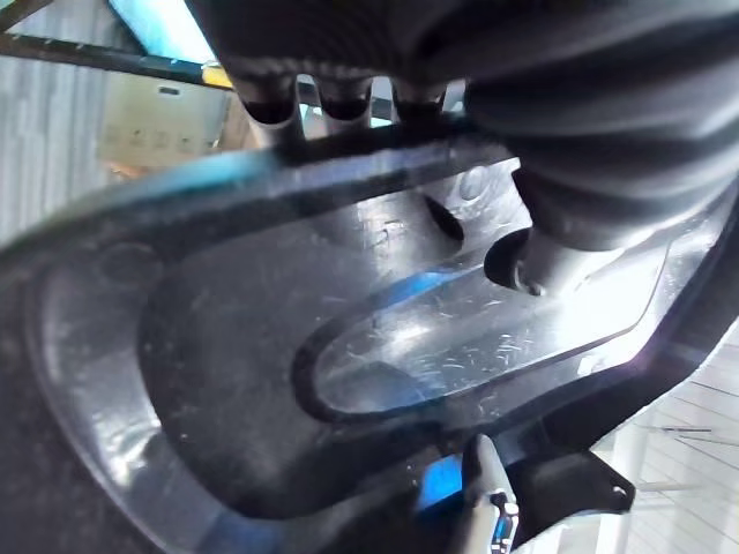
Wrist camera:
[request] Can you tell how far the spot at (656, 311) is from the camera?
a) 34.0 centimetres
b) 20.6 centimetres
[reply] b
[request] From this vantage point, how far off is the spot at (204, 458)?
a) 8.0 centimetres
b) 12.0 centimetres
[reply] b
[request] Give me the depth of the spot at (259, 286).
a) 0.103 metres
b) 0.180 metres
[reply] a
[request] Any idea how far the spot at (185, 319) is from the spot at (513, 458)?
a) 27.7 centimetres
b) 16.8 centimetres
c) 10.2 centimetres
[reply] b
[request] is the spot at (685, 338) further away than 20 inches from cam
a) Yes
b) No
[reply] b
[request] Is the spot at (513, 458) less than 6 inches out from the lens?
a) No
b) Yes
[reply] a
